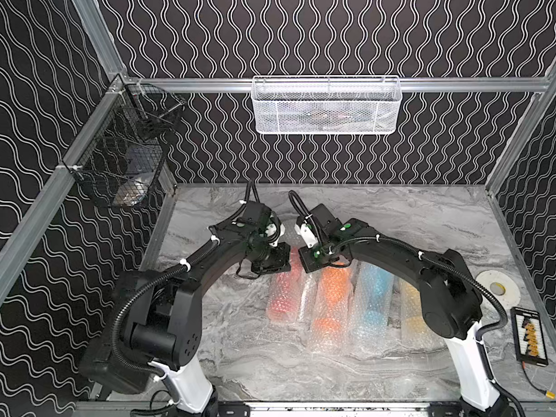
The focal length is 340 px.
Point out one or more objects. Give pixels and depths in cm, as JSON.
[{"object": "black wire basket", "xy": [118, 159], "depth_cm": 95.4}, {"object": "black plastic case", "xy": [113, 364], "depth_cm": 66.7}]
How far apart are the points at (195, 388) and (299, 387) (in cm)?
28.7
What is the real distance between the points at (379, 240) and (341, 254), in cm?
9.8
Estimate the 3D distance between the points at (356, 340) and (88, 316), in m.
0.67
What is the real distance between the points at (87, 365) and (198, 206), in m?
0.61
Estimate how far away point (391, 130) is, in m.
0.93
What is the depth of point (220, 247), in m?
0.60
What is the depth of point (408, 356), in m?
0.86
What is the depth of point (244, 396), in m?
0.80
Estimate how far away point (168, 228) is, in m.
1.11
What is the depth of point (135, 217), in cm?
104.7
